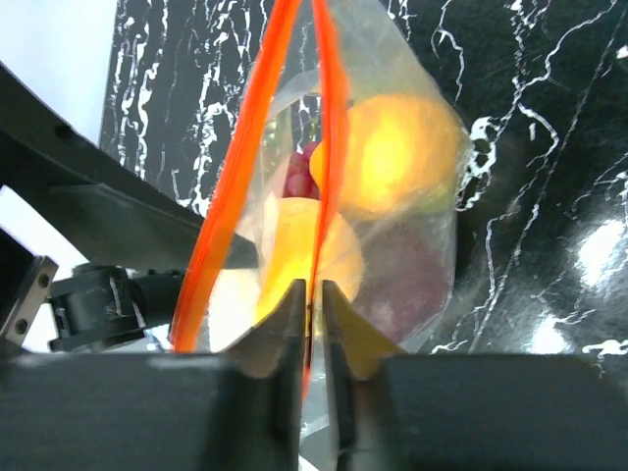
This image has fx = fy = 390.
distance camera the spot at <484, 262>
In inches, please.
About 11.5 in from the camera.
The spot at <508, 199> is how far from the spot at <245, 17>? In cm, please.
It comes to 32.5 cm.
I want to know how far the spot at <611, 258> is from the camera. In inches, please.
Somewhere near 9.7 in.
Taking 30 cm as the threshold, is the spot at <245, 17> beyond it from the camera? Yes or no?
yes
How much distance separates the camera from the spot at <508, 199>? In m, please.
Looks like 0.279 m.
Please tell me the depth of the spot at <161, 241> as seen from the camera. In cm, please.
The depth is 14.5 cm.
